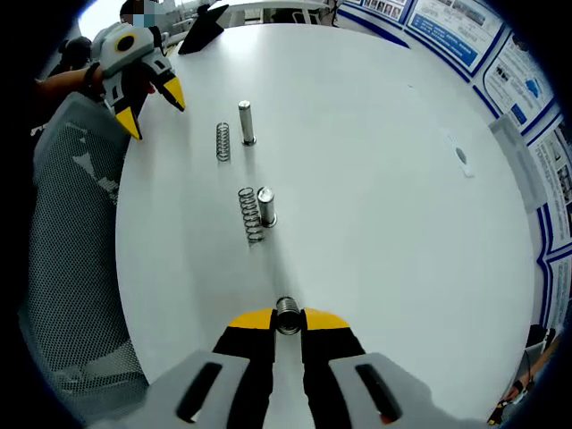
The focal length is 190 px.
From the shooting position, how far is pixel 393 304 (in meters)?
0.162

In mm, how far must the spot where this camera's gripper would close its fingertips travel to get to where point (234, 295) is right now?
61

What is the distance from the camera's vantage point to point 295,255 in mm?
170

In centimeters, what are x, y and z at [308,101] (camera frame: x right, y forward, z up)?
(2.8, 23.4, 17.3)

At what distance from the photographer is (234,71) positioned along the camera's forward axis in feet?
0.834

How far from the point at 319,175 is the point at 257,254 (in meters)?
0.104

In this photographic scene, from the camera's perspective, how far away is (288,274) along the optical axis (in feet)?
0.540

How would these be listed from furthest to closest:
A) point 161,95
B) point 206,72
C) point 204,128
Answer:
point 206,72
point 161,95
point 204,128

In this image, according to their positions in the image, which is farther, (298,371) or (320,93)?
(320,93)

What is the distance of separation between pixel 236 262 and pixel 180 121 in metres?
0.214

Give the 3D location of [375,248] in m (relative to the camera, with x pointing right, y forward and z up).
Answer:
(0.088, 0.178, -0.028)

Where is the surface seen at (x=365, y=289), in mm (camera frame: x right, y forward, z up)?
(74, 165, -67)

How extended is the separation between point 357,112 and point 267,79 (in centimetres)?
15.6

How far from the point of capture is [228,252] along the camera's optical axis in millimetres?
166

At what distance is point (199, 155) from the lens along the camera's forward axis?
0.194m

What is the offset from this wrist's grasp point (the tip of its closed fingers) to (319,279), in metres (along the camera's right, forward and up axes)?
(0.023, 0.040, 0.008)

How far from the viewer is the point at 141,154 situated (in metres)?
0.191

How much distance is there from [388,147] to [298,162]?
0.443 feet

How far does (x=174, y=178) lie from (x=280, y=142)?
5.11 inches

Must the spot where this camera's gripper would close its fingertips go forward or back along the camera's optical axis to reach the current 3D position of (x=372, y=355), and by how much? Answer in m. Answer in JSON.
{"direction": "back", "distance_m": 0.073}

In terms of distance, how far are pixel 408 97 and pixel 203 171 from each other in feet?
1.376

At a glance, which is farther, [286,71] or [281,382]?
[286,71]

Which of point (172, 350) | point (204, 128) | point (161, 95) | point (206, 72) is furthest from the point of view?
point (206, 72)

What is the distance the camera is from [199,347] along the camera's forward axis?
0.136 meters

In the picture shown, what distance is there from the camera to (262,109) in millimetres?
223

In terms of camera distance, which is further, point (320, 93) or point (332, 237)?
point (320, 93)

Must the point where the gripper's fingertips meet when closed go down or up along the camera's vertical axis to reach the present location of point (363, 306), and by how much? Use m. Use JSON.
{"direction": "down", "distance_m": 0.021}
